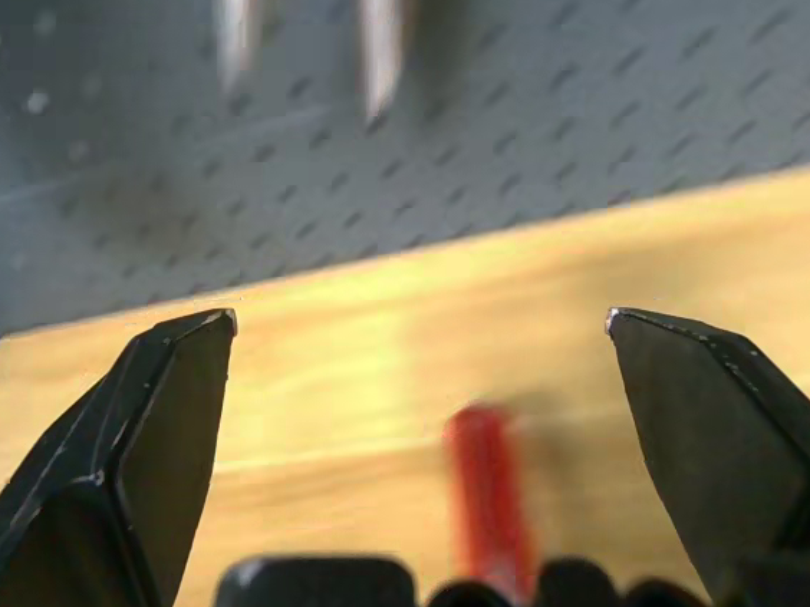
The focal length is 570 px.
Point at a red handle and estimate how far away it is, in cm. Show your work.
Position in the image: (489, 494)
Edges: (453, 512), (521, 499)
Apparent size = √((521 − 453)² + (512 − 499)²) = 69 px
True size ≈ 2.5 cm
Depth = focal length × true size / apparent size = 570 × 2.5 / 69 = 20.7 cm
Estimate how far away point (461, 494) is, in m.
0.206
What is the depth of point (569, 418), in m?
0.220
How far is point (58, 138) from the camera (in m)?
0.231
